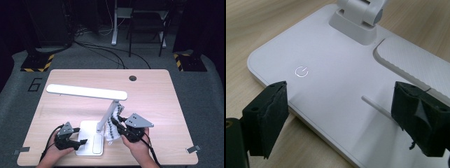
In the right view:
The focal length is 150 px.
The little power sign at (x=301, y=71) has a depth from the camera of 13.0 centimetres.
Comparing how far point (x=365, y=123) and point (x=409, y=9) are from the camera, the farther is point (x=409, y=9).
The 3D distance between point (x=409, y=9) and the little power sign at (x=301, y=71) comes to 18.4 centimetres.
Between point (x=368, y=125) and point (x=421, y=59), the one that comes first in depth is point (x=368, y=125).
In this image, the depth of point (x=336, y=90) is roughly 12.6 centimetres.
In terms of distance to the camera, between point (x=322, y=113) and point (x=441, y=120) the larger belongs to point (x=322, y=113).
Between point (x=368, y=125) and point (x=421, y=59), the distance is 8.4 centimetres.
